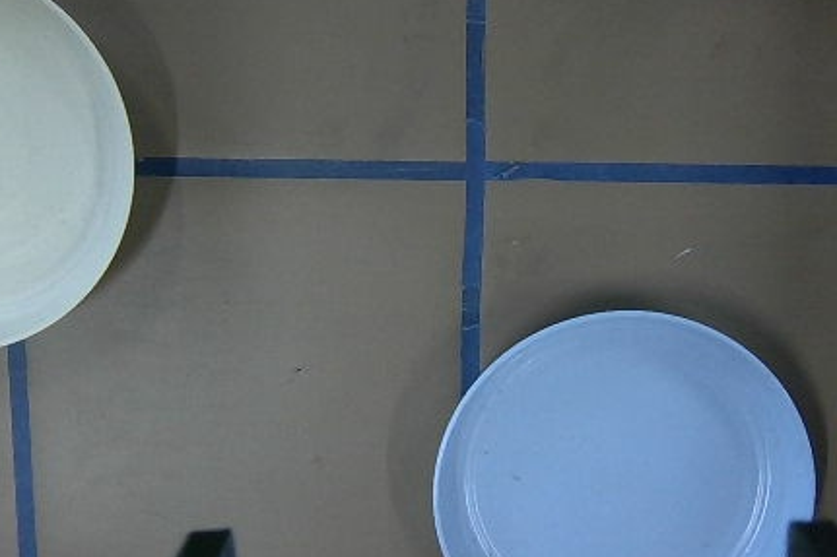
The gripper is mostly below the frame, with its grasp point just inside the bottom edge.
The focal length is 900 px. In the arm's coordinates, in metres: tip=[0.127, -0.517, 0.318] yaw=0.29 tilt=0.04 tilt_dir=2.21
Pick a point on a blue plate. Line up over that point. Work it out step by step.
Blue plate: pixel (624, 490)
Spot straight below the gripper: (473, 287)
Error right in the image ≈ 0.080 m
Error up in the image ≈ -0.115 m
Image right, in the arm's axes = (cos(yaw), sin(yaw)) = (cos(0.29), sin(0.29)) = (0.958, 0.286)
Image up, in the arm's axes = (-sin(yaw), cos(yaw)) = (-0.286, 0.958)
Move = error right × image right + error up × image up = 0.080 × (0.958, 0.286) + (-0.115) × (-0.286, 0.958) = (0.110, -0.087) m
Target = tip + move = (0.127, -0.517) + (0.110, -0.087) = (0.237, -0.604) m
Length of the move = √(0.110² + (-0.087)²) = 0.140 m
Already lined up (within 0.02 m)? 0.140 ≥ 0.02, so no
